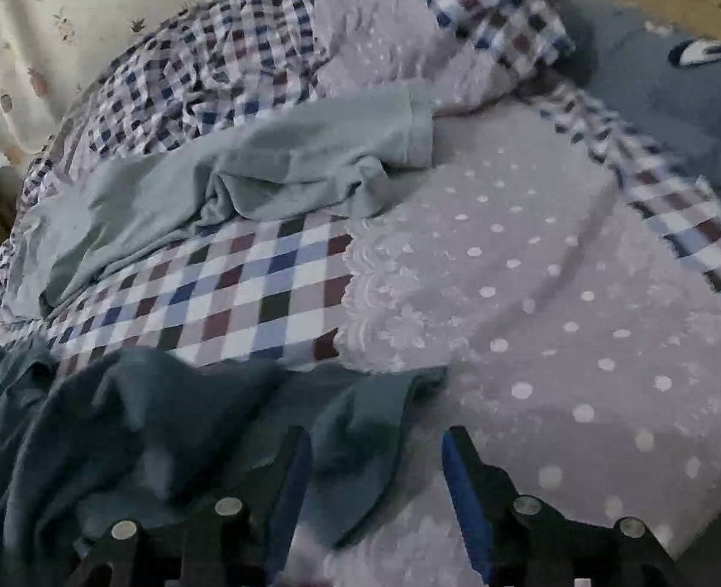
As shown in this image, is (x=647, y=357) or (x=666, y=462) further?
(x=647, y=357)

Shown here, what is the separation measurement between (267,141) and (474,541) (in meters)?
0.372

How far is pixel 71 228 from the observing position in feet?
1.762

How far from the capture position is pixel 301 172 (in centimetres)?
34.9

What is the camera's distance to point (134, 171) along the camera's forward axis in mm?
506

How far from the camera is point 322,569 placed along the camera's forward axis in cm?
11.2

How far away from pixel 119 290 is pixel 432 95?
45.6 centimetres

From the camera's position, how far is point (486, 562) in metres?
0.058

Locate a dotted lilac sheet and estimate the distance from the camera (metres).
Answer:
(533, 297), 0.195 metres

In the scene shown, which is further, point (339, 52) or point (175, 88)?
point (175, 88)

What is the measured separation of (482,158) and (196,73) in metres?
0.650

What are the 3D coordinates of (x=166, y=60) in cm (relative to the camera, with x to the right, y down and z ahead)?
(-42.9, -53.4, 61.4)

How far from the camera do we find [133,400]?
142mm

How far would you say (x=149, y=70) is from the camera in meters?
0.604

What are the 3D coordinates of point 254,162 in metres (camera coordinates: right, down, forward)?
(-0.104, -0.132, 0.339)

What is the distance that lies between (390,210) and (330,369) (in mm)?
157

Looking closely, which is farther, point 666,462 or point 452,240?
point 452,240

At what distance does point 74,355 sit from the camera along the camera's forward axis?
11.81 inches
